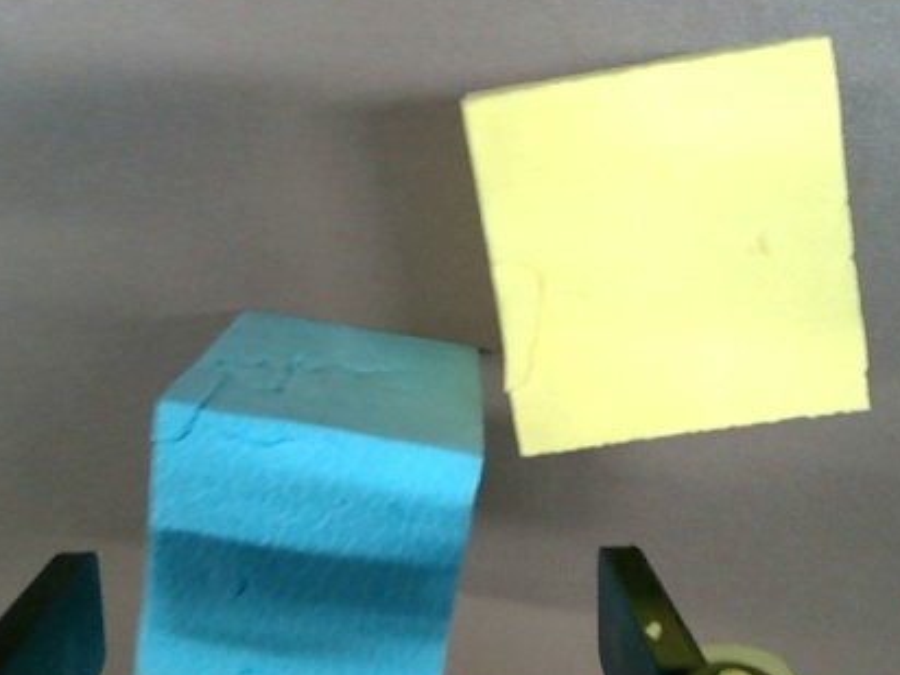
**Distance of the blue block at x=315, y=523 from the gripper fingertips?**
Approximately 17 millimeters

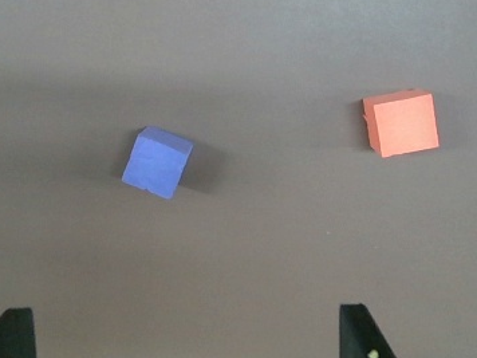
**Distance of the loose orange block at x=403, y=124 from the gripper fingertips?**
Approximately 443 millimeters

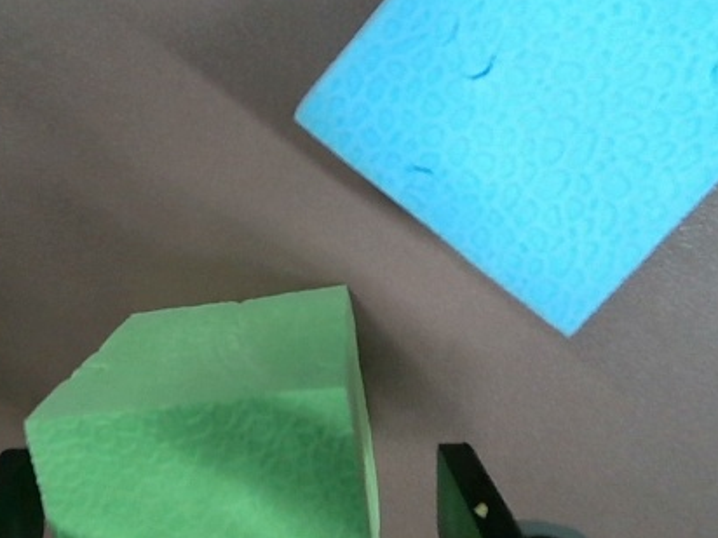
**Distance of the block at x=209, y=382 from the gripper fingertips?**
Approximately 50 millimeters

